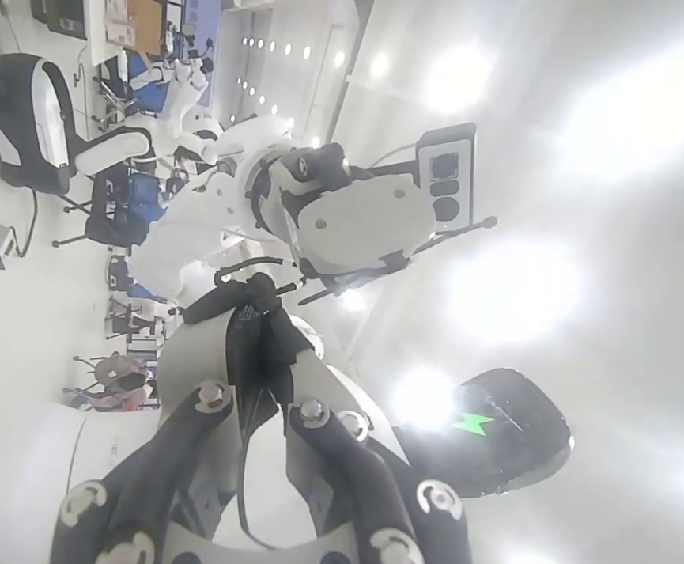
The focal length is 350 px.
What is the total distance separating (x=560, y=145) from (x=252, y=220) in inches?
177.70

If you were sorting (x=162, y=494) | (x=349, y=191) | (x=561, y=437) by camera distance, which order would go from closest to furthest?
(x=162, y=494) → (x=349, y=191) → (x=561, y=437)

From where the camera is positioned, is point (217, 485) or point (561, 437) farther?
point (561, 437)

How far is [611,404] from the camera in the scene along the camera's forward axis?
3460 millimetres

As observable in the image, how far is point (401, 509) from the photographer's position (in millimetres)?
68

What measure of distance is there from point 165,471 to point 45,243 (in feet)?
10.795

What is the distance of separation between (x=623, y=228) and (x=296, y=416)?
4.295 meters

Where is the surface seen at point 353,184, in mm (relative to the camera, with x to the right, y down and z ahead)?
(2, -44, 175)

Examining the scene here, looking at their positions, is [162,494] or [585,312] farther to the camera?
[585,312]

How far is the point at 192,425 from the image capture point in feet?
0.253

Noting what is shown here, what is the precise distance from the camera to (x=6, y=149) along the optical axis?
1678mm

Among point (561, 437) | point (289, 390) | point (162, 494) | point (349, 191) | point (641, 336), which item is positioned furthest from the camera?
point (641, 336)

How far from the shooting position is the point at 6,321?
5.966 feet

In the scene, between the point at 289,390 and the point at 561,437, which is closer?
the point at 289,390

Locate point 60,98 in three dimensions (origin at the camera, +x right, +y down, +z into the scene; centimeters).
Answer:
(-159.6, -103.3, 181.7)

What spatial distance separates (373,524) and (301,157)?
0.174 m

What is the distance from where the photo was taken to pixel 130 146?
2.058 meters

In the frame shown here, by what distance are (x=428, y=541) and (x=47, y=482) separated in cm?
41.2

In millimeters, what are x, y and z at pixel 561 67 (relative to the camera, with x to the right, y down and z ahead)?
(2018, -2038, 4246)

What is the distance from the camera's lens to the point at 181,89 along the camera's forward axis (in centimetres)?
196.7

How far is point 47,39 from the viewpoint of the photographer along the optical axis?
7.537 ft

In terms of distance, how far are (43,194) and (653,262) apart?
15.845 feet

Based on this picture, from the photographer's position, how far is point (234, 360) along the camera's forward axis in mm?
102
